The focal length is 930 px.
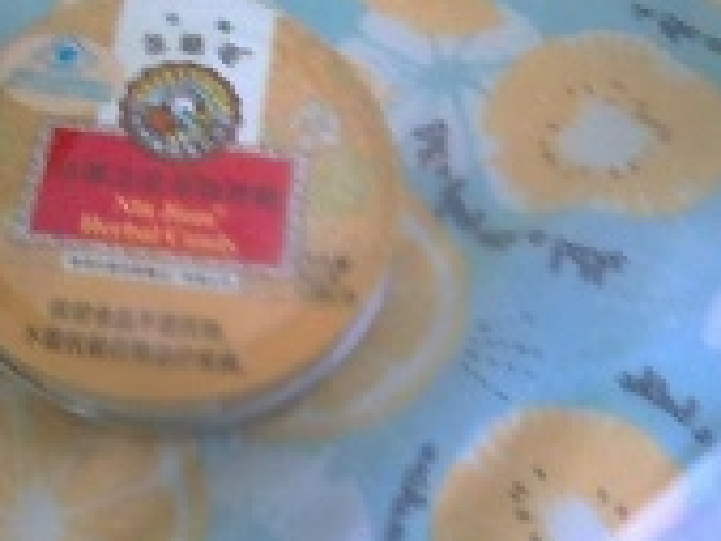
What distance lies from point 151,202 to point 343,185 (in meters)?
0.03

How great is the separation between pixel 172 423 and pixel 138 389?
0.02 m

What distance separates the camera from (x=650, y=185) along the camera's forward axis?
168mm

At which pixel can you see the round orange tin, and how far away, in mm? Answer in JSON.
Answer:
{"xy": [164, 227], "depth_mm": 137}

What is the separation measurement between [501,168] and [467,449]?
53mm

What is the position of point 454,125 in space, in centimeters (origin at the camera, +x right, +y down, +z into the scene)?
(1.7, -2.7, 17.5)

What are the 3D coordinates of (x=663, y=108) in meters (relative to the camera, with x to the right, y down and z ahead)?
(0.056, -0.030, 0.177)

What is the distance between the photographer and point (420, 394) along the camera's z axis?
0.15m

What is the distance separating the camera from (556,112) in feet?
0.58

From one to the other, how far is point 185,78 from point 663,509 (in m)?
0.10

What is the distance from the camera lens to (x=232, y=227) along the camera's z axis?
0.14 meters

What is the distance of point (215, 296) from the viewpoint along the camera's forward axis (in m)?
0.13

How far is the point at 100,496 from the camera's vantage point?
0.14m

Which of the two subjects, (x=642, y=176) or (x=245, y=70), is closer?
(x=245, y=70)

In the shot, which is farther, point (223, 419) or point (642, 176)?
point (642, 176)

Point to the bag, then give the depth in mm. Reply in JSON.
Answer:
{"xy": [689, 108], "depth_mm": 177}

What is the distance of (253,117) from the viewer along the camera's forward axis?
0.478ft

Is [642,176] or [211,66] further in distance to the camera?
[642,176]

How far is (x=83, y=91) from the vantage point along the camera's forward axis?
0.467 feet
